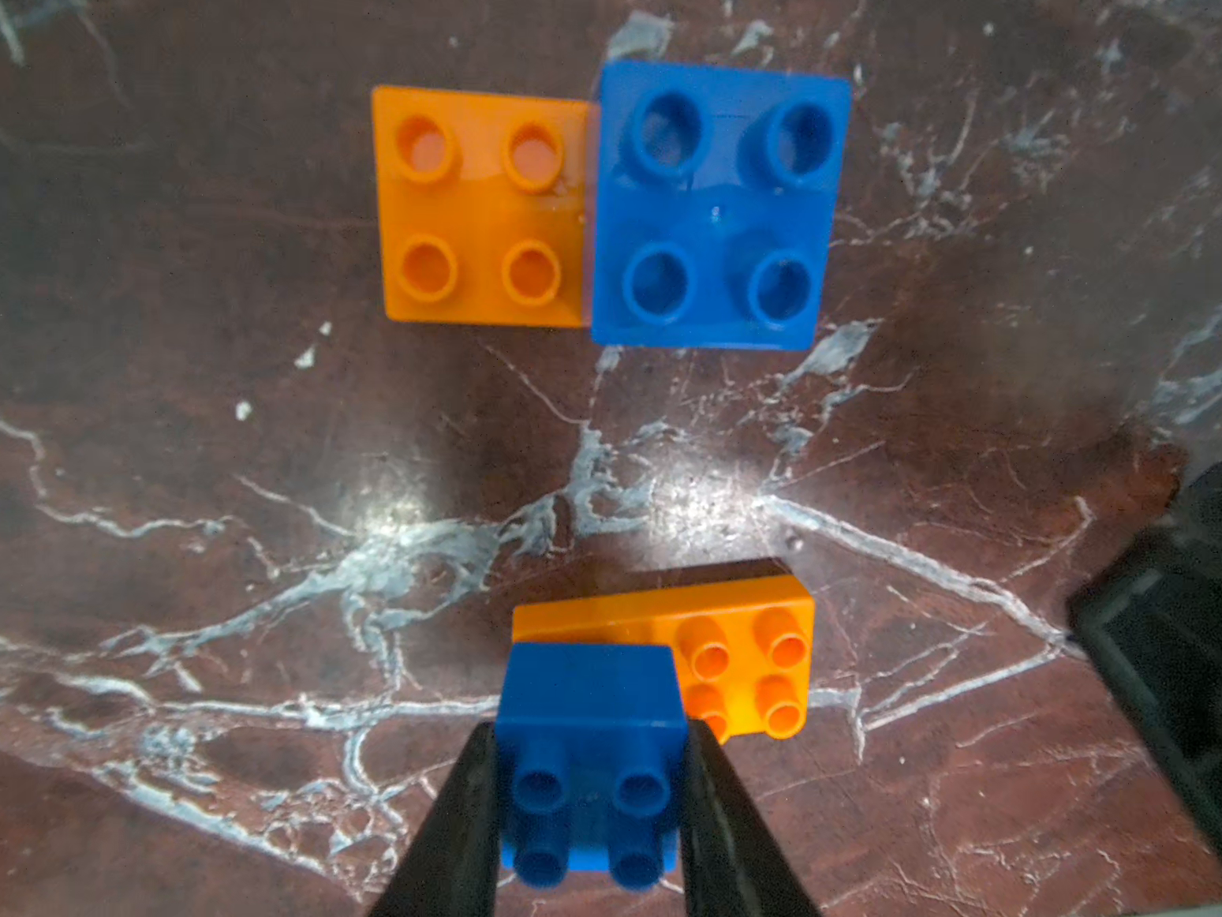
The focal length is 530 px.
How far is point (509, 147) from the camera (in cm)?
7.8
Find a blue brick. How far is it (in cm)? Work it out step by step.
Location: (718, 165)
Opposite edges: (587, 200), (832, 216)
Span in the image = √((832 − 587)² + (216 − 200)²) = 246 px
Physical span ≈ 3.3 cm
Distance from the camera = focal length × physical span ÷ span in the image = 530 × 3.3 ÷ 246 = 7.1 cm
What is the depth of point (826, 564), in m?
0.121
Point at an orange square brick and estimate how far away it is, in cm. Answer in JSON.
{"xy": [476, 159], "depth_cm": 8.1}
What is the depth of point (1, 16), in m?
0.079
